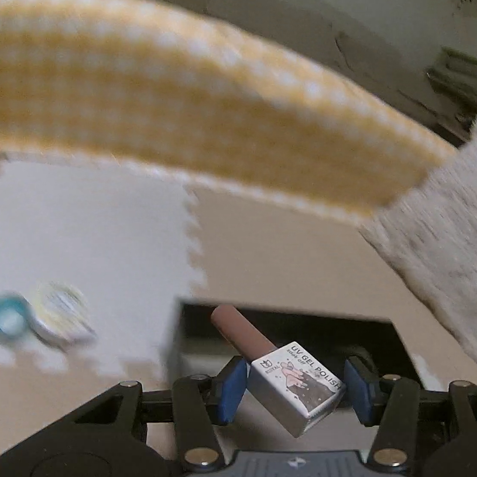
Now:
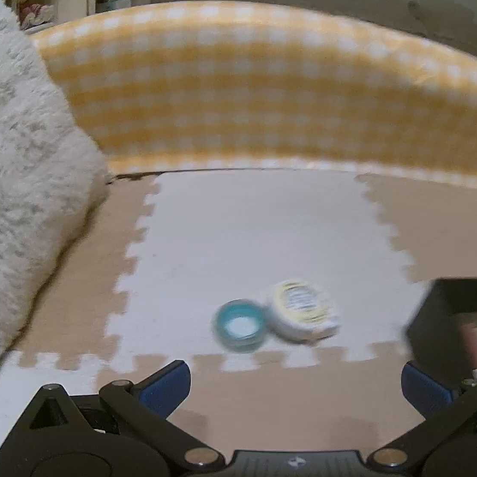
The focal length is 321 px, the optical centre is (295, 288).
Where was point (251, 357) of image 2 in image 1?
[10, 352]
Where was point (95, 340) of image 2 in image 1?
out of view
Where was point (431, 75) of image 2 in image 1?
[284, 90]
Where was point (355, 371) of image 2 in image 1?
[99, 385]
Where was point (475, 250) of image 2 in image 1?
[291, 278]
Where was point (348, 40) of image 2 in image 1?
[202, 43]
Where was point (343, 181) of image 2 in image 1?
[170, 189]
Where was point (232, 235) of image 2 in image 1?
[37, 228]
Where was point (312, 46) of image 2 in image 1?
[162, 46]
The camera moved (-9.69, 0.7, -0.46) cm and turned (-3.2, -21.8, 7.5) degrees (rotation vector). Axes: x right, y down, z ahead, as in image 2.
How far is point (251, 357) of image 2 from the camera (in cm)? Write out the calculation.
Same point in image 1: (10, 352)
Lens distortion: too large to triangulate
Depth: about 23.9 cm
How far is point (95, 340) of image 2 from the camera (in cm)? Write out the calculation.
Same point in image 1: out of view, so can't triangulate
Depth: about 22.8 cm
